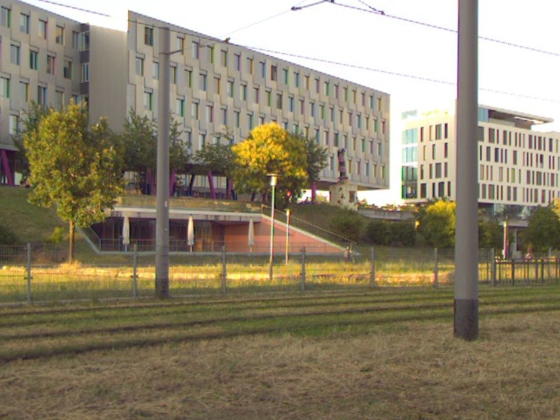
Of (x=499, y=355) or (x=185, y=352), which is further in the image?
(x=499, y=355)

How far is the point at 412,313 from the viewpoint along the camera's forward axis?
12821 mm

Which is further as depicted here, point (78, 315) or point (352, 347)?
point (78, 315)

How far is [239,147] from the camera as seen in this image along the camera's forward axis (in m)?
76.1

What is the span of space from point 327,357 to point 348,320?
312 cm

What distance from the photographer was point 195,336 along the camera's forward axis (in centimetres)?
963

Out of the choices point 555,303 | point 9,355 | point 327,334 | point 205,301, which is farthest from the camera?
point 555,303

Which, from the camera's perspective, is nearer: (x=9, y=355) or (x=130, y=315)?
(x=9, y=355)

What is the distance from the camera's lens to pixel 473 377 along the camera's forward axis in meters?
7.56

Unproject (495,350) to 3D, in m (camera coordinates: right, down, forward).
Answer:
(2.62, 1.68, 9.34)

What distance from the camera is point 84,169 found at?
127 feet

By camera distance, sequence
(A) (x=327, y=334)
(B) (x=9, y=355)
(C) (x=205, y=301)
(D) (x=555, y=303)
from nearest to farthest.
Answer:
(B) (x=9, y=355) → (A) (x=327, y=334) → (C) (x=205, y=301) → (D) (x=555, y=303)

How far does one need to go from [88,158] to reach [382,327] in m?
30.1

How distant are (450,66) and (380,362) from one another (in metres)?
4.83

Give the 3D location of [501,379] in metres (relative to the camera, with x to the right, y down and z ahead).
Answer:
(2.16, 1.62, 7.47)

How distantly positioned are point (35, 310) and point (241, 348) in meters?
5.28

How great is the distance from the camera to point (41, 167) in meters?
39.8

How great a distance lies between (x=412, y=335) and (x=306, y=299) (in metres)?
5.02

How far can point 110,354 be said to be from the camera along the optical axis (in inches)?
312

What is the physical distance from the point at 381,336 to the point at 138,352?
3.30 metres

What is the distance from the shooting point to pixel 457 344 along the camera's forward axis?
373 inches

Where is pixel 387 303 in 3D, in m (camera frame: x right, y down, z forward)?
(2.04, 1.75, 14.38)

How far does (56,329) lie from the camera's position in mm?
9903
